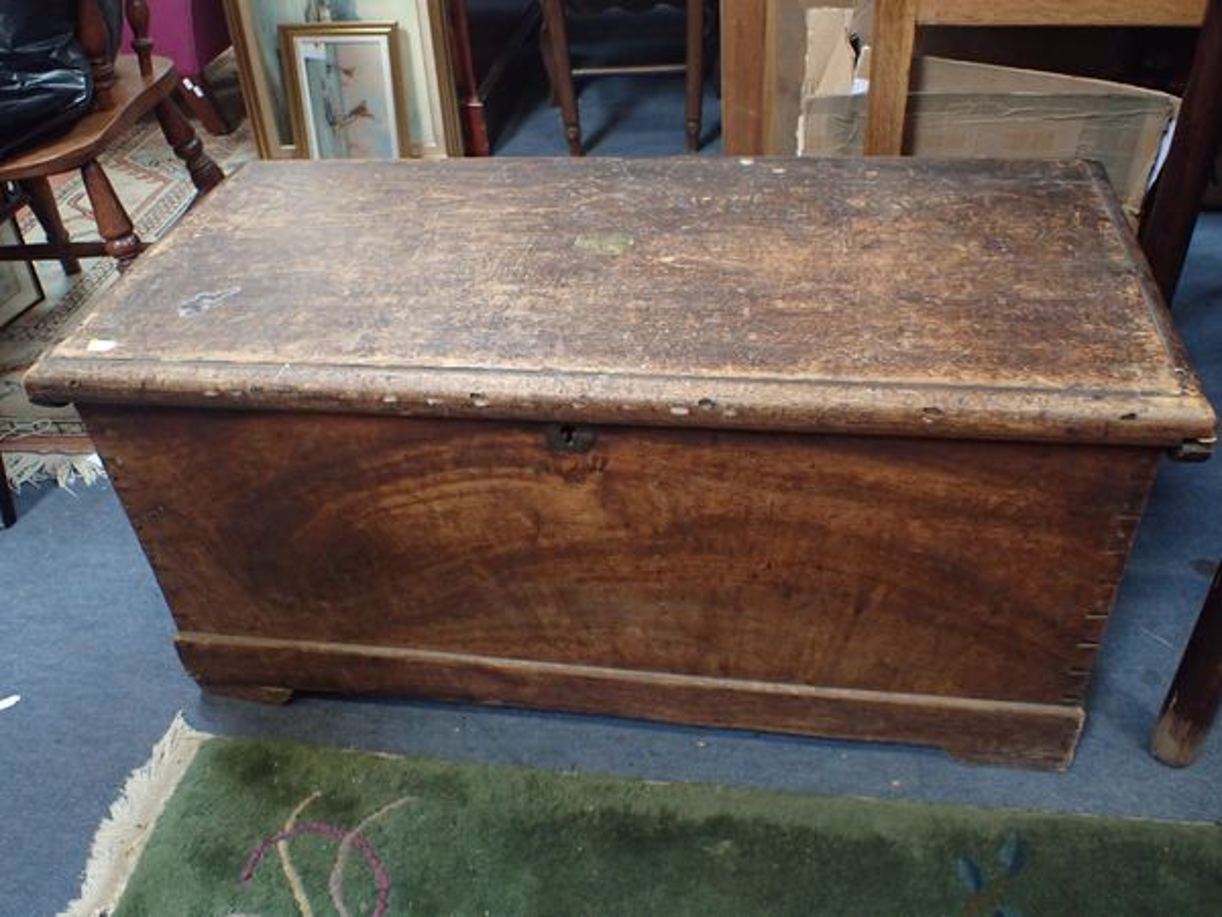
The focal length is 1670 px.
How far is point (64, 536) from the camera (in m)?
2.451
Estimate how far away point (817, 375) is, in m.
1.704
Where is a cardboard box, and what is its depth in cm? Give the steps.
Position in the image: (984, 111)
Edges: (805, 82), (1163, 139)
Size in the image = √((1163 - 805)² + (139 - 82)²) = 363 px
Real size ≈ 49.4 cm
Depth = focal length × real size / size in the image = 1670 × 49.4 / 363 = 227.3 cm
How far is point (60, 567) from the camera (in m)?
2.391
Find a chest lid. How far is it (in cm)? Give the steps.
Position in the image: (654, 298)
Edges: (108, 298), (1159, 306)
Size in the image = √((1159 - 108)² + (306 - 298)²) = 1051 px
Real size ≈ 116.1 cm
Depth = focal length × real size / size in the image = 1670 × 116.1 / 1051 = 184.5 cm
